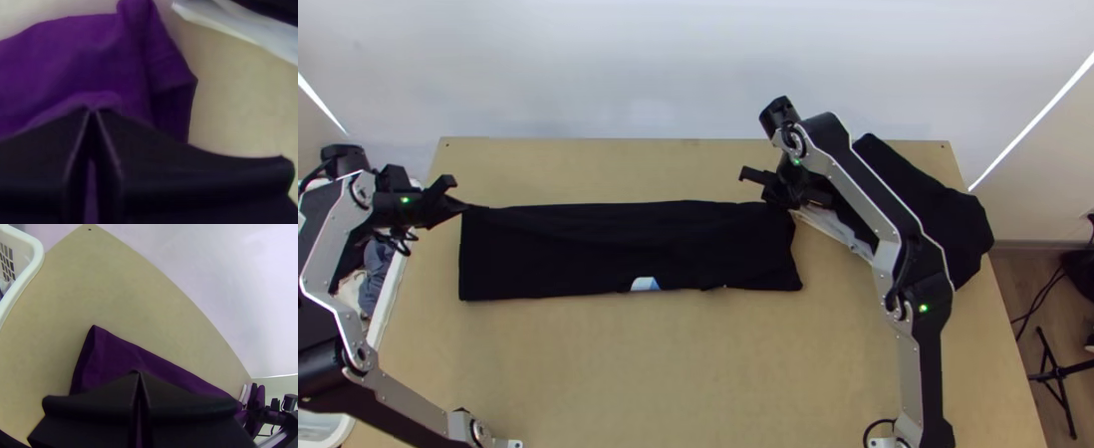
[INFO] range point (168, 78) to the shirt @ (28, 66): 9 centimetres
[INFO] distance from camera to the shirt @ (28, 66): 16 centimetres
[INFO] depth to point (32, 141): 6 centimetres
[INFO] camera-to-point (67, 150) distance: 6 centimetres
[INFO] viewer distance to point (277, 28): 14 centimetres
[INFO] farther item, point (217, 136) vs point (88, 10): point (217, 136)
